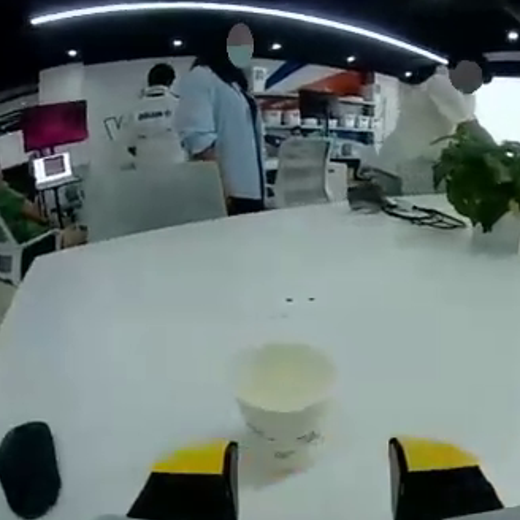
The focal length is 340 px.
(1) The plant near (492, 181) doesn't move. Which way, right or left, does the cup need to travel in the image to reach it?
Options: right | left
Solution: right
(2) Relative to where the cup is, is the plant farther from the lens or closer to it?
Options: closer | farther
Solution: farther
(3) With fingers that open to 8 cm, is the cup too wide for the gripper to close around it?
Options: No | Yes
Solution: No
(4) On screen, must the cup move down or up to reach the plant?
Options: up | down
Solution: up
